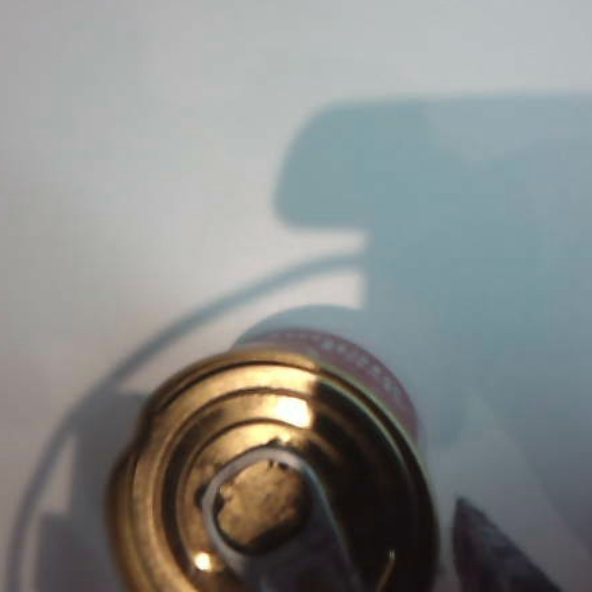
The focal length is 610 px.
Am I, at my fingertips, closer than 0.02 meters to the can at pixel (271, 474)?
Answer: Yep.
